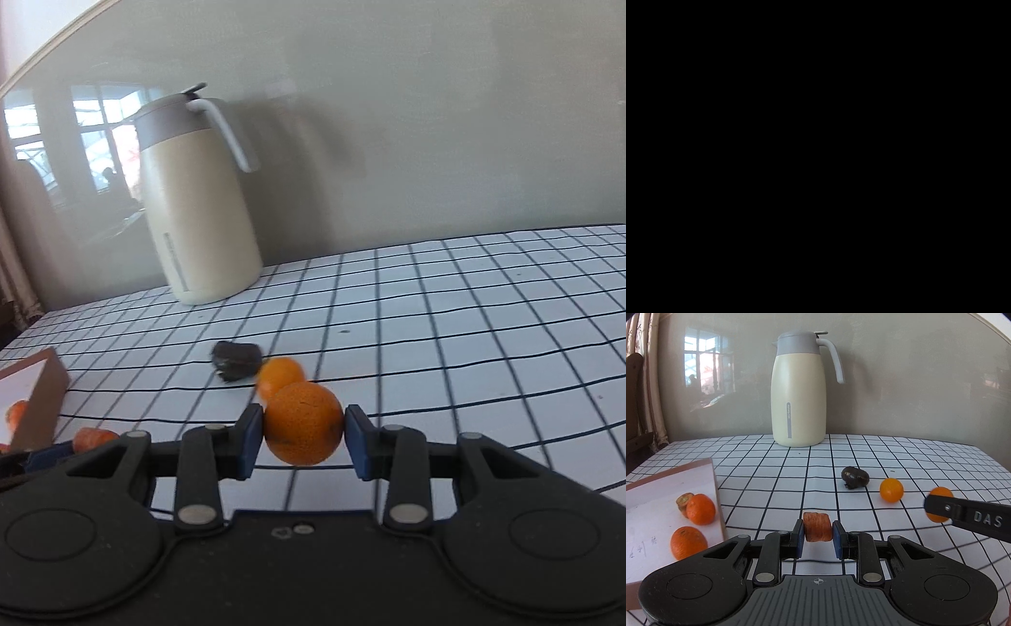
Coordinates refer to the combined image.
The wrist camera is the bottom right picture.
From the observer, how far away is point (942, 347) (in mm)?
390

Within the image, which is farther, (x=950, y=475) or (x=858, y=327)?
(x=858, y=327)

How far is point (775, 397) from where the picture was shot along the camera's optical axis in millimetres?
380

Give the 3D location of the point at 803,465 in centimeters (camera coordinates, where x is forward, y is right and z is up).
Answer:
(34.0, -2.9, 0.8)

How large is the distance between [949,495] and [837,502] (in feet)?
0.476

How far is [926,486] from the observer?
0.280 m

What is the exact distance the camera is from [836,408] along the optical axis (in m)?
0.510

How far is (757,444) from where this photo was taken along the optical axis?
44.3 centimetres

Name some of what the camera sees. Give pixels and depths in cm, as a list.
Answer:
- checked table (770,468): 33.1 cm
- box (672,507): 21.1 cm
- cream jug (799,392): 36.3 cm

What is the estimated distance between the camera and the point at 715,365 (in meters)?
0.445

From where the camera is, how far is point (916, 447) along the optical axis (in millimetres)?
442

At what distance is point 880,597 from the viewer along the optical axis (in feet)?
0.152

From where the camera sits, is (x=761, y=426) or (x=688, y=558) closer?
(x=688, y=558)

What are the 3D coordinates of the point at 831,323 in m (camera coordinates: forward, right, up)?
(0.395, 0.036, 0.415)

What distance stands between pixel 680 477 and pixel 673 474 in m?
0.016

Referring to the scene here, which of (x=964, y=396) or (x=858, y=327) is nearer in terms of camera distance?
(x=858, y=327)

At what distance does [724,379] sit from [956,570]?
0.635 m

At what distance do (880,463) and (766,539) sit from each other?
0.309 meters
